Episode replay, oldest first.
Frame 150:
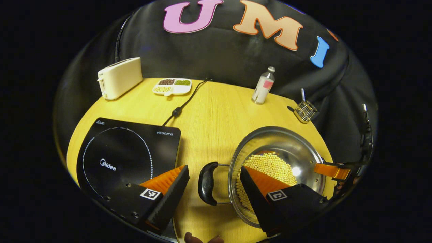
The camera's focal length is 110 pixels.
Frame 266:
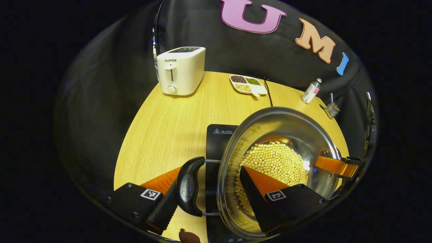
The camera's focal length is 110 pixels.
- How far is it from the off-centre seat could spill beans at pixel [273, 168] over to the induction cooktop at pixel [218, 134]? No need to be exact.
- 13 cm
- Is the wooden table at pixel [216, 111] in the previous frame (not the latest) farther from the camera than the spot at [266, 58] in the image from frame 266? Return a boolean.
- false
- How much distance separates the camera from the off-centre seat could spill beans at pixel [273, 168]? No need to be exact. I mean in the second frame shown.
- 16 cm
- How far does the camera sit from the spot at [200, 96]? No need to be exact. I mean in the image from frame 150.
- 40 cm
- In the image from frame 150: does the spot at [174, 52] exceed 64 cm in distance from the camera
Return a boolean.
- false
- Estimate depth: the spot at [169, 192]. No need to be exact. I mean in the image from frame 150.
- 7 cm
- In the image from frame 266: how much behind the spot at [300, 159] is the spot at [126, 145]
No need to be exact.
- 4 cm
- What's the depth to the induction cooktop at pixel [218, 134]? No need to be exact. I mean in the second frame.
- 22 cm
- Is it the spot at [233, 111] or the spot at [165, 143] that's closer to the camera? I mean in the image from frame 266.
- the spot at [165, 143]
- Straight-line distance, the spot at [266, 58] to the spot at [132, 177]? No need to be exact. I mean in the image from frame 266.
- 74 cm
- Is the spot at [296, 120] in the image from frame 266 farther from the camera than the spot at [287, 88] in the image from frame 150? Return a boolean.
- false
